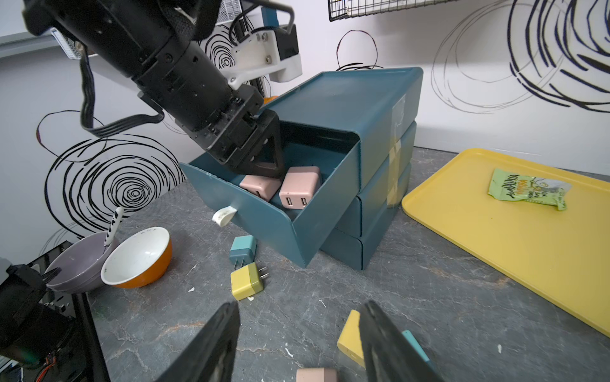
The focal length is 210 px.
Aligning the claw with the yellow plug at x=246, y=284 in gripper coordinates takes 84 mm to the left and 185 mm down.
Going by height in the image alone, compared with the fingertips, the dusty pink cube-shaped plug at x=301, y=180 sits higher.
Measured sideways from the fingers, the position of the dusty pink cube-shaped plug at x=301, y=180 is 2 mm to the right.
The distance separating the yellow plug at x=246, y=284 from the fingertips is 268 mm.
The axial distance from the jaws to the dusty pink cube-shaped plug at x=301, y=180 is 159 mm.
